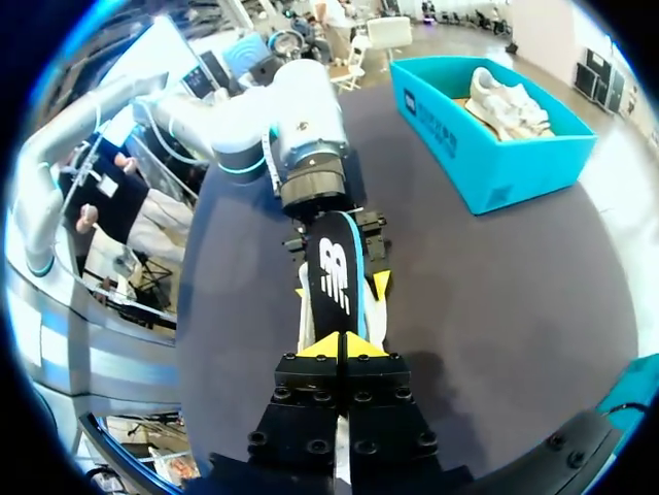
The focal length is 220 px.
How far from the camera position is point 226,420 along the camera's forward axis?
0.838ft

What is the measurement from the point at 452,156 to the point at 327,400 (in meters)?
0.35

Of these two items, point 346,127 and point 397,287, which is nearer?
point 397,287

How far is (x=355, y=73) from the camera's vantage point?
4.838ft

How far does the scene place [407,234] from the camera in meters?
0.31

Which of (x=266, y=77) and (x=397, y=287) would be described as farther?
(x=266, y=77)

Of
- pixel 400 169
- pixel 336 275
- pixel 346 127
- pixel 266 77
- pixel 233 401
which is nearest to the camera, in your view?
pixel 336 275

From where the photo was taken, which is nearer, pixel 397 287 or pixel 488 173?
pixel 488 173

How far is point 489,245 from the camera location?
0.27 metres

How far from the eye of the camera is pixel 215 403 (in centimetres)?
27.4

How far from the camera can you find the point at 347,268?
162 mm

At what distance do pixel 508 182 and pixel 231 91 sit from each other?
488.3 centimetres

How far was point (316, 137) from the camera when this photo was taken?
23.5cm

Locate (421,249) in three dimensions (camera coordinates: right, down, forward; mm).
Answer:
(111, -7, 297)

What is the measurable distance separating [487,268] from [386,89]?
614mm

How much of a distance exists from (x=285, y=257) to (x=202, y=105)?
14.05 inches

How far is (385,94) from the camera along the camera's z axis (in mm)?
518

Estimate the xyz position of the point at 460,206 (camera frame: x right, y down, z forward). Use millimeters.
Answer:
(186, -75, 305)

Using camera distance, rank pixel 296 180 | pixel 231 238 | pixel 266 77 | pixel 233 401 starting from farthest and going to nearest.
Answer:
pixel 266 77, pixel 231 238, pixel 233 401, pixel 296 180

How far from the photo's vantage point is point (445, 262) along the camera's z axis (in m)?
0.28

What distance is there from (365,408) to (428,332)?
8.46 inches

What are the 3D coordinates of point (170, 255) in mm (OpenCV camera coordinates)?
(-1154, 11, 1102)

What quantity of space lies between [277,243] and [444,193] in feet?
0.99
